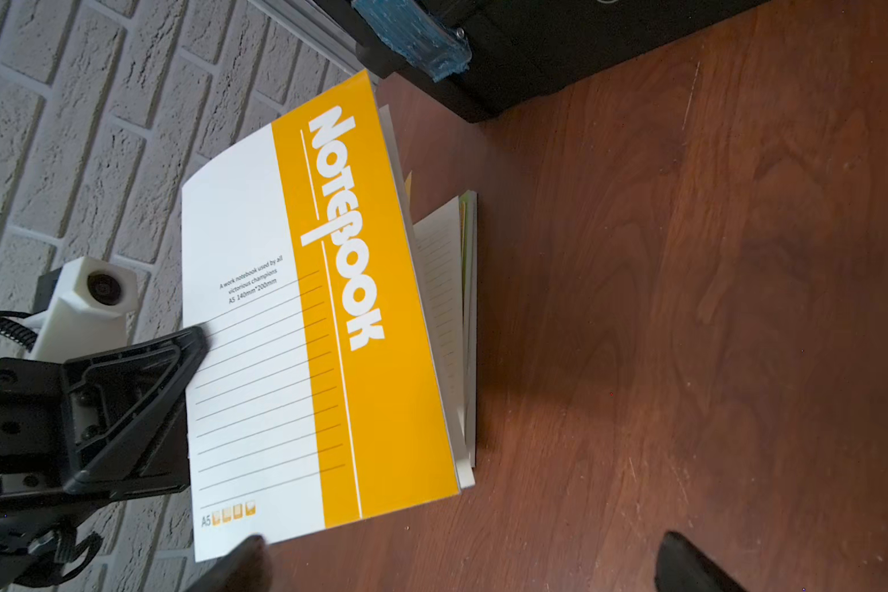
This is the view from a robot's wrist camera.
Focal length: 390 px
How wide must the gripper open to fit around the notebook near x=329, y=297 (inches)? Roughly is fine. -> approx. 7 in
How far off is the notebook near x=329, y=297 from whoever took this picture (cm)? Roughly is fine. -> approx. 19 cm
